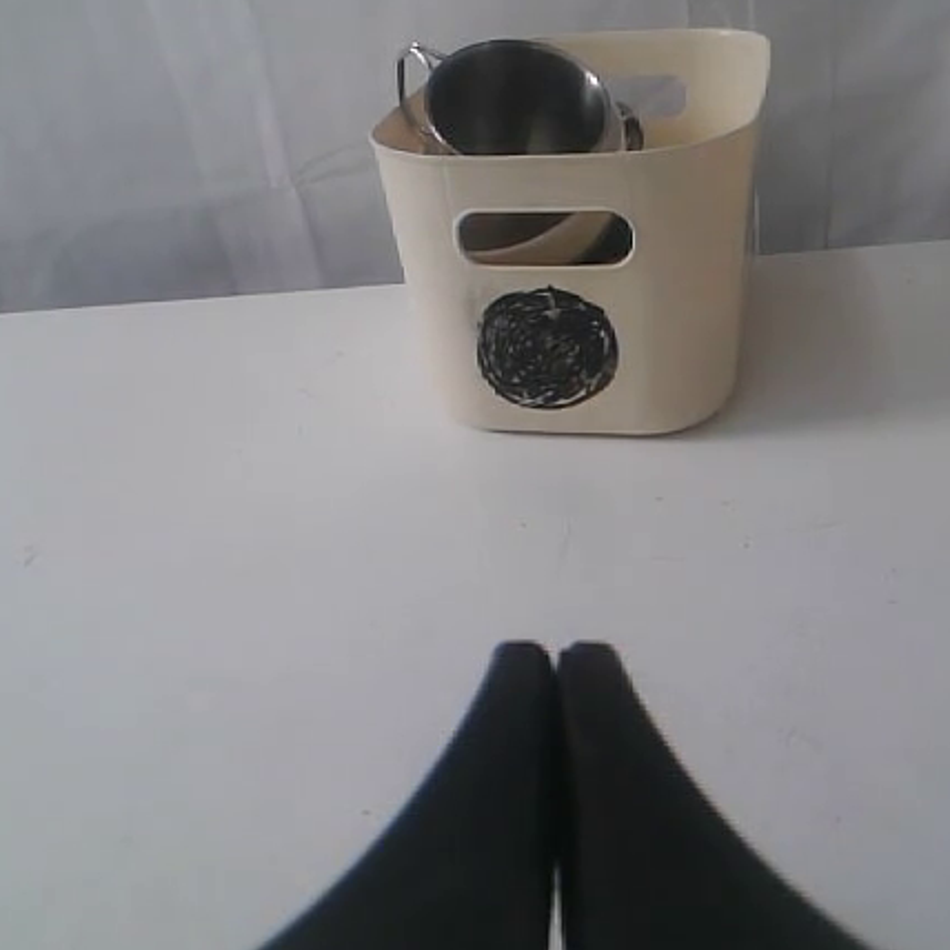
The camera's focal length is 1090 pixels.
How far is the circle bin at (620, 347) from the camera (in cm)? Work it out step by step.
Physical size ≈ 15.8 cm
Opposite edges: (396, 231), (749, 231)
Size in pixels = 749 − 396 = 353 px
Distance = focal length × physical size / size in pixels = 1090 × 15.8 / 353 = 48.8 cm
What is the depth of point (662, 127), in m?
0.669
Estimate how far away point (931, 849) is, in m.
0.312
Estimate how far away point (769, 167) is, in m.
0.756
